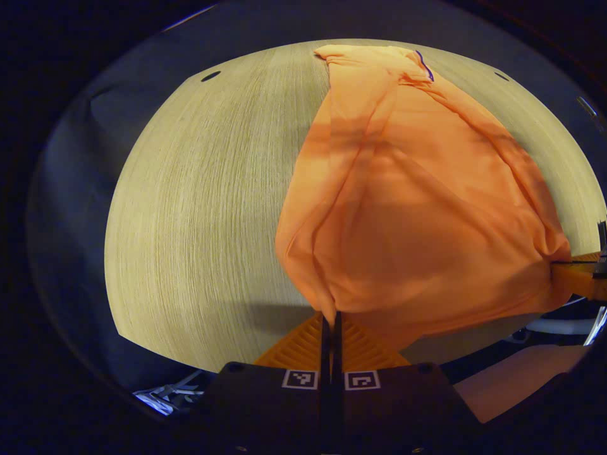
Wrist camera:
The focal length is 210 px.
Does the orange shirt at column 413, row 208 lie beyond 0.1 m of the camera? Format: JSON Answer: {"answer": true}
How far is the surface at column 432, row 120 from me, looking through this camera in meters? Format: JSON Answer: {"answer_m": 0.173}
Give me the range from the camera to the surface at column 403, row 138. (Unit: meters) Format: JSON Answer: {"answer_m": 0.169}
